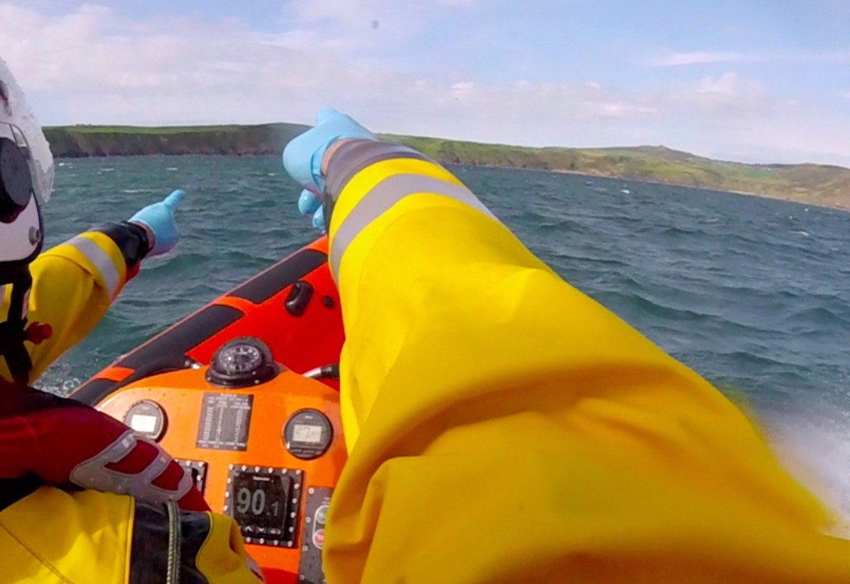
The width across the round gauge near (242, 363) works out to 0.12m.
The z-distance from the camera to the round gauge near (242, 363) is 1.96m.
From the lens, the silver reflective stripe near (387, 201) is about 1.31m away.
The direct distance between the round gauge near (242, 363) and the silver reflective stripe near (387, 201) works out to 0.74m.
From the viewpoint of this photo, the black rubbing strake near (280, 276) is 3.04m away.
